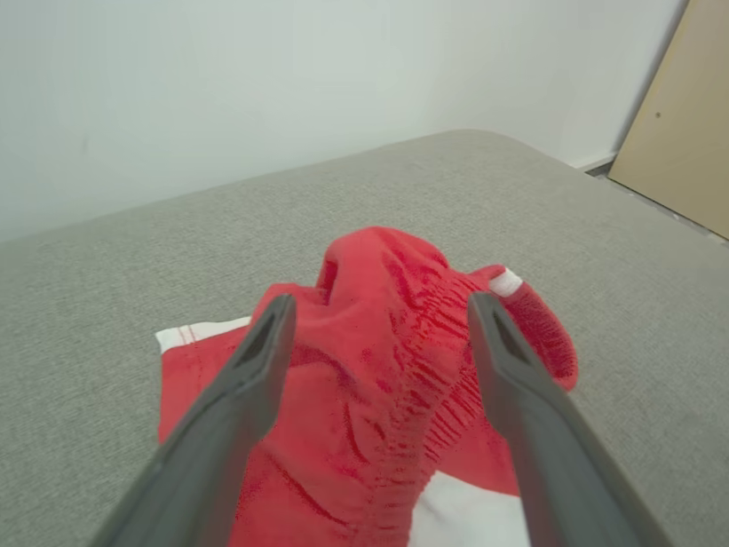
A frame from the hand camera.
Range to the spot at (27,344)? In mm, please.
Looks like 226 millimetres.
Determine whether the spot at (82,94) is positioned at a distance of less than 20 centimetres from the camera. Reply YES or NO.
NO
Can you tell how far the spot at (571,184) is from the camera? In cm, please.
Around 48.1 centimetres.
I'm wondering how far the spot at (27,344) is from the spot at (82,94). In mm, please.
That's roughly 314 millimetres.
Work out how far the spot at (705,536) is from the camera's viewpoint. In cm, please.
Its depth is about 20.4 centimetres.
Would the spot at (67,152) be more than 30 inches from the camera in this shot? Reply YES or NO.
NO
